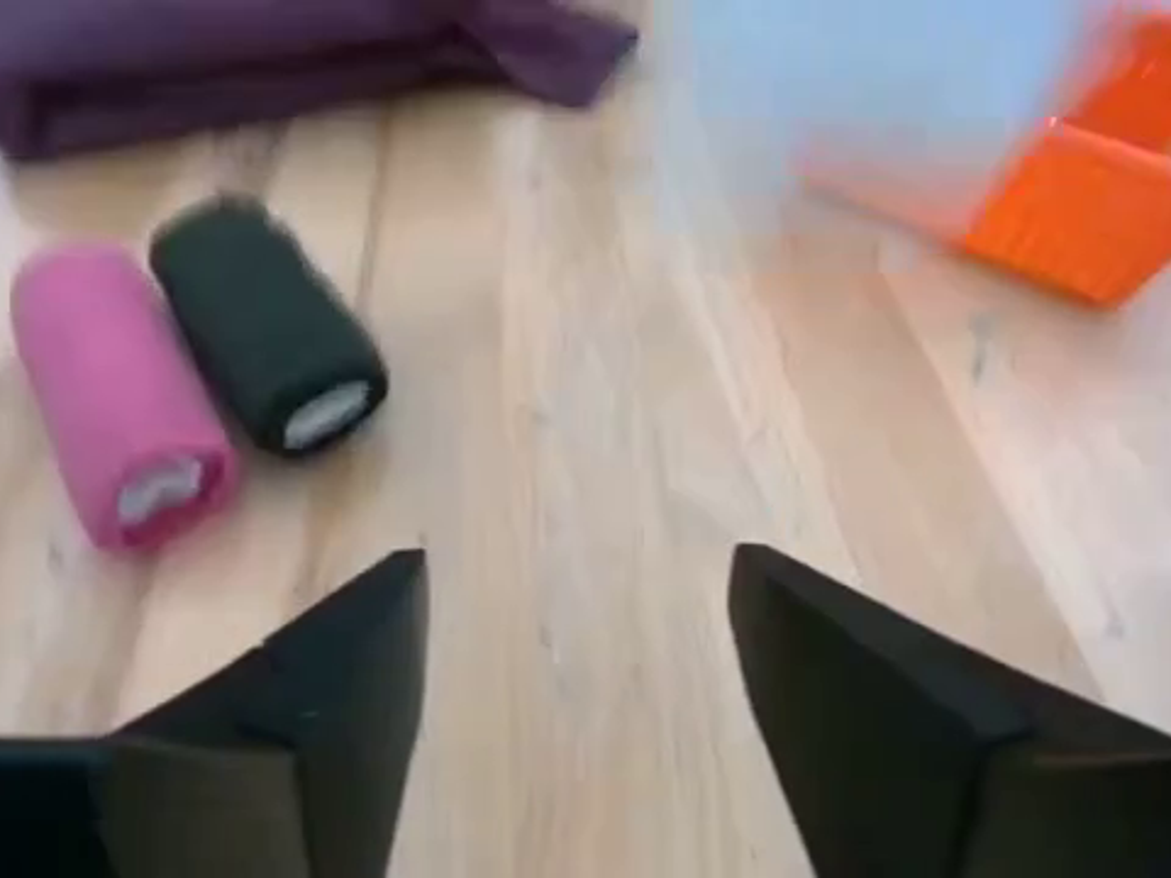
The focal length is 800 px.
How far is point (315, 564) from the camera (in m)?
0.208
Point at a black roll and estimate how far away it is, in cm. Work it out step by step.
Pixel: (289, 362)
Opposite edges: (202, 371), (322, 279)
Size in pixels = √((322 − 202)² + (371 − 279)²) = 151 px
True size ≈ 4.4 cm
Depth = focal length × true size ÷ size in pixels = 800 × 4.4 ÷ 151 = 23.3 cm
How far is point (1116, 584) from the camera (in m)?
0.201
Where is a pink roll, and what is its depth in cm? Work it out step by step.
Pixel: (142, 449)
Opposite edges: (46, 424), (185, 359)
Size in pixels = √((185 − 46)² + (424 − 359)²) = 153 px
True size ≈ 3.9 cm
Depth = focal length × true size ÷ size in pixels = 800 × 3.9 ÷ 153 = 20.4 cm
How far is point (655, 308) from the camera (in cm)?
27.2
